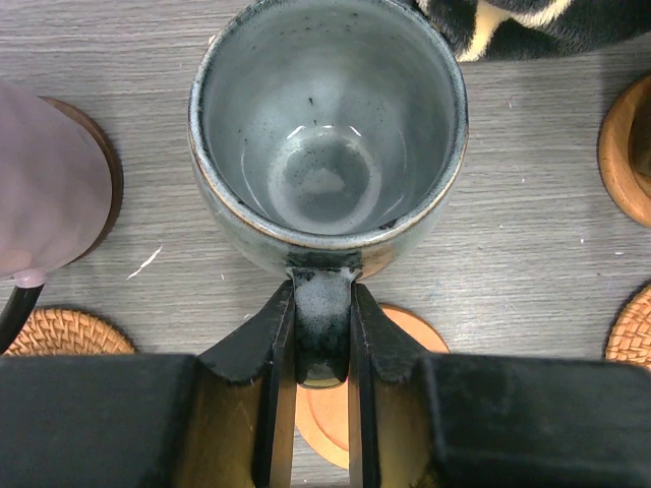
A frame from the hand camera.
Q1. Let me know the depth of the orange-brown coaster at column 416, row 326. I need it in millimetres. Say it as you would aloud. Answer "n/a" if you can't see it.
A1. Two hundred seven millimetres.

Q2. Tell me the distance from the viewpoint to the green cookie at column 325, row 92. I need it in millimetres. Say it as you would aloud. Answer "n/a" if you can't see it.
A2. n/a

